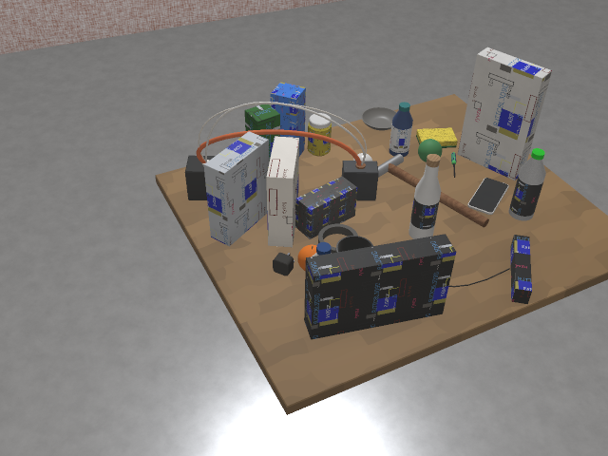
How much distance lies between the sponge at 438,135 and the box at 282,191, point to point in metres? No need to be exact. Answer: about 0.6 metres
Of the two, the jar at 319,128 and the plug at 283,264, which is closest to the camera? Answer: the plug
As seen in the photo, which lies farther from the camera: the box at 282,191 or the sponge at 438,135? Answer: the sponge
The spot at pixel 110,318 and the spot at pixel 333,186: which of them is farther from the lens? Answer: the spot at pixel 110,318
